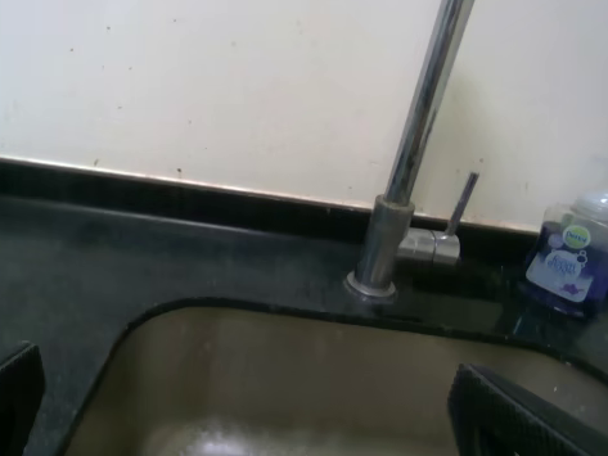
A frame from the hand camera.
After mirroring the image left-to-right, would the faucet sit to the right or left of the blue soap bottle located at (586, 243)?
Right.
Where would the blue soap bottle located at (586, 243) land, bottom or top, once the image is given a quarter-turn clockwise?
Bottom.
